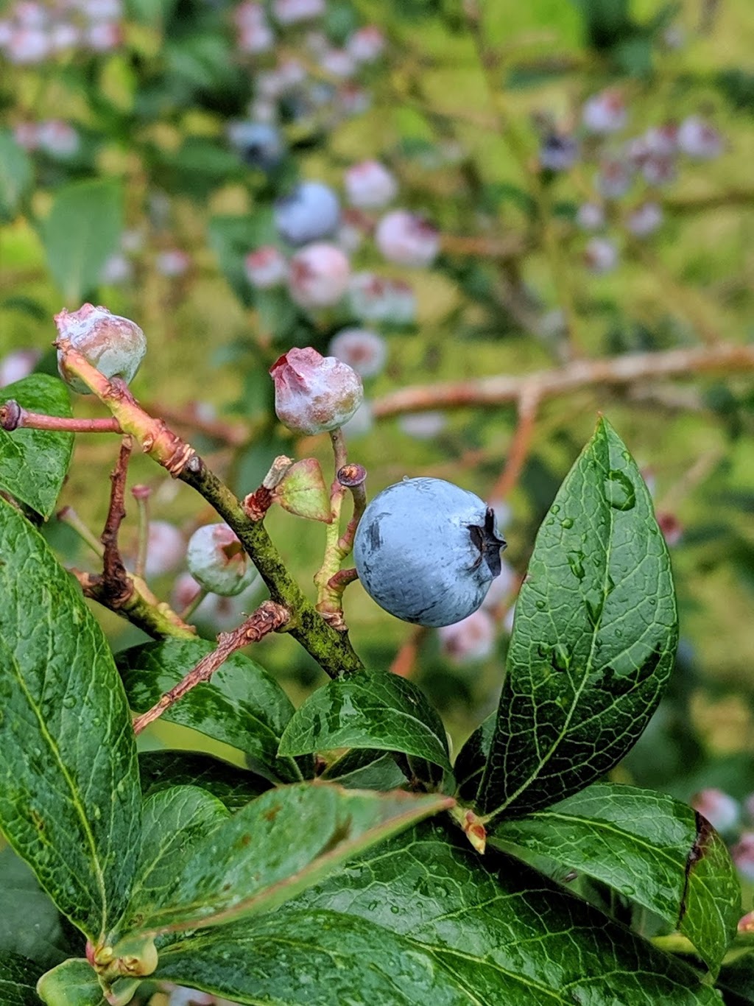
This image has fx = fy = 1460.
How long would the twig at (x=218, y=657) be if I held it up to a ruler (cm)?

About 1.9 centimeters.

